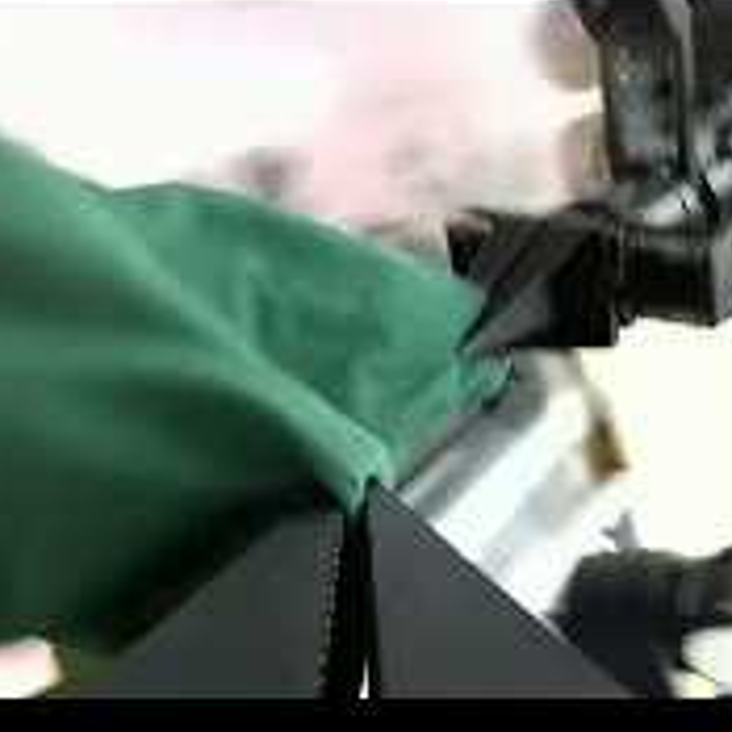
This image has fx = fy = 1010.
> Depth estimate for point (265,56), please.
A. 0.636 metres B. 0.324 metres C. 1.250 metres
A.
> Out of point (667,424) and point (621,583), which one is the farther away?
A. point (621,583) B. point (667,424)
B.
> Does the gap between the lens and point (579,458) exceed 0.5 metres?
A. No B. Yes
B.
